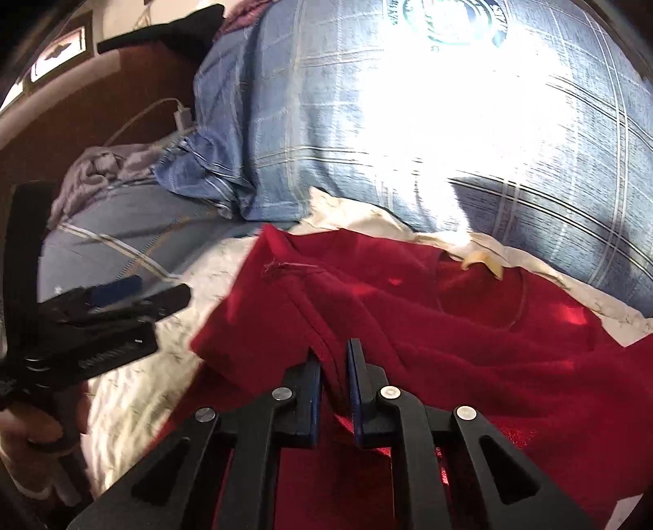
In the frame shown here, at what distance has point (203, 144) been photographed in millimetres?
393

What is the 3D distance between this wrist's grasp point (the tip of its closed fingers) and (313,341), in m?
0.019

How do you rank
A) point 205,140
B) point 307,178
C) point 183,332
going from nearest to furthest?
1. point 183,332
2. point 307,178
3. point 205,140

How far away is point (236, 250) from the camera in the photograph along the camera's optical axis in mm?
326

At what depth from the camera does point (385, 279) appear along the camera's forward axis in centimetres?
21.9

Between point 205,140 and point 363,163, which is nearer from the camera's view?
point 363,163

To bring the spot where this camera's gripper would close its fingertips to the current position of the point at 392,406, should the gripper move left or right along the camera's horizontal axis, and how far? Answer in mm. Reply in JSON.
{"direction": "right", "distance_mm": 18}

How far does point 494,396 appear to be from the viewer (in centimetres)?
12.3

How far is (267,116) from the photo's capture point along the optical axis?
1.130ft

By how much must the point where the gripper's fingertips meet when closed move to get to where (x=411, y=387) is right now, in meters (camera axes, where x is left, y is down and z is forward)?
(-0.050, 0.033, 0.012)

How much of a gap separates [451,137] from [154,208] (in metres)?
0.456

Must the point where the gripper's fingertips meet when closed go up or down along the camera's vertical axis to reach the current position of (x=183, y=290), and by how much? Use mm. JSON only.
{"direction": "up", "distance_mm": 26}

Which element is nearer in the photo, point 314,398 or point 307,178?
point 314,398

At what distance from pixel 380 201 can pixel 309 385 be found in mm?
270

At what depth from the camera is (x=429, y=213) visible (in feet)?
0.915

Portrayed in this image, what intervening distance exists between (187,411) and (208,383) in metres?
0.028

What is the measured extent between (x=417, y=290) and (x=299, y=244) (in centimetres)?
12.3

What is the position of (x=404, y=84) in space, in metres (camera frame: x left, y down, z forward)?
(-0.090, -0.234, 0.227)

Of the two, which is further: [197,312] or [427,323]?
[197,312]

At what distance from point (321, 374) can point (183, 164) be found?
1.507 feet

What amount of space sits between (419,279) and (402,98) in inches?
8.62

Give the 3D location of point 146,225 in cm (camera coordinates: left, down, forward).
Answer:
(30.4, -8.6, 32.7)

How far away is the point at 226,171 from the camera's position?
1.270 ft

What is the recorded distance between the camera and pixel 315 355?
0.341 ft

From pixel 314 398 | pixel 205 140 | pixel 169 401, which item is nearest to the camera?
pixel 314 398

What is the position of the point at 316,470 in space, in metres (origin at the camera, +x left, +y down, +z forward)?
(0.008, 0.109, 0.111)

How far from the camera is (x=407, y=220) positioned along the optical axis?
300 millimetres
